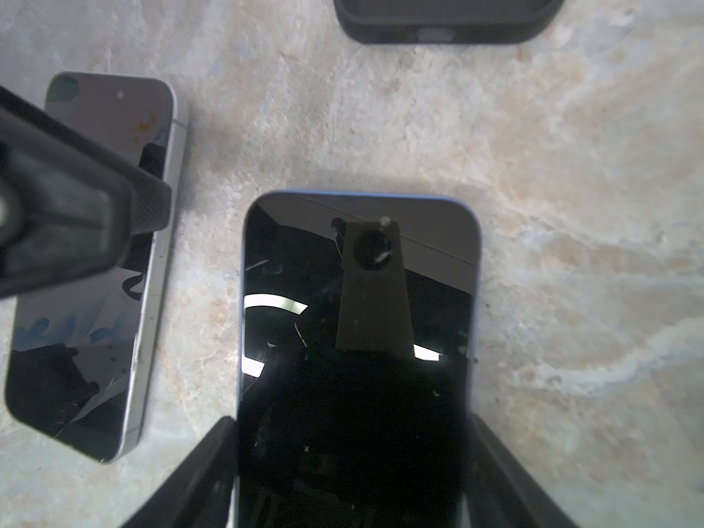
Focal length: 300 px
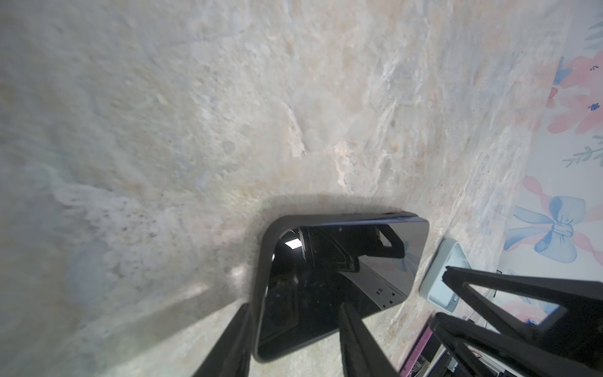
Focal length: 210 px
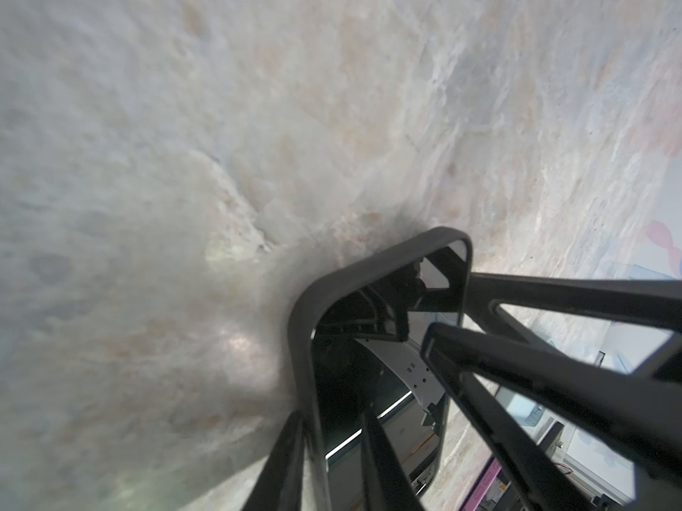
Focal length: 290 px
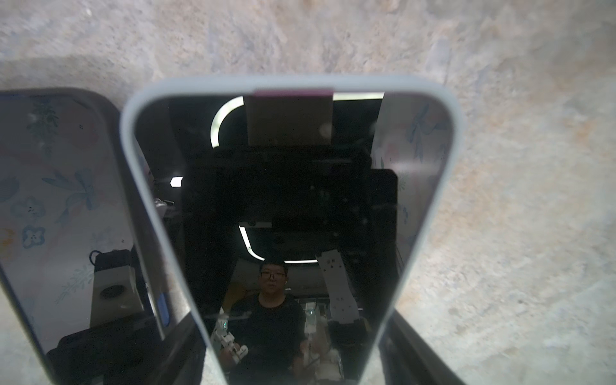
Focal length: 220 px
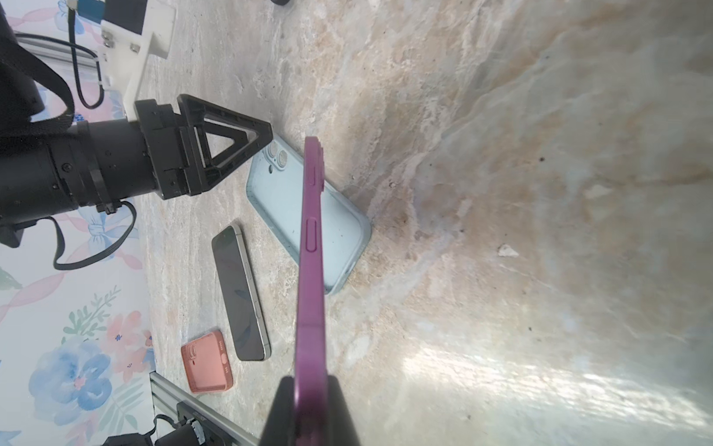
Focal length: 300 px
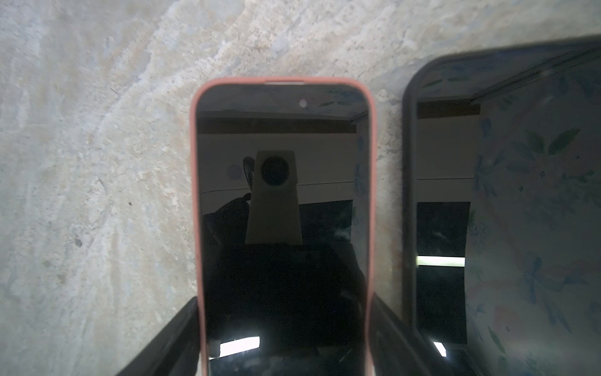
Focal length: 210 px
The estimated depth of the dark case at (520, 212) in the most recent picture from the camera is 3.1 inches.
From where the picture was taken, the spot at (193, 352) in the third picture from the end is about 3.1 inches away.
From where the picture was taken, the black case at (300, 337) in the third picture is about 3.0 inches away.
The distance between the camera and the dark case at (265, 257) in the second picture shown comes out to 3.8 inches.
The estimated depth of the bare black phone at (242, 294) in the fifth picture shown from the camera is 12.6 inches.
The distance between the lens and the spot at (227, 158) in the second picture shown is 3.3 inches.
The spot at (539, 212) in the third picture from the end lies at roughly 4.0 inches from the camera.
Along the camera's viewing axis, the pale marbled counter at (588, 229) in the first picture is 3.6 inches out.
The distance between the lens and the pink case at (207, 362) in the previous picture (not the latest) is 15.8 inches.
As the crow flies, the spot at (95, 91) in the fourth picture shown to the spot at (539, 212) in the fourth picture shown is 8.1 inches.
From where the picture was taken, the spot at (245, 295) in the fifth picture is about 12.5 inches away.
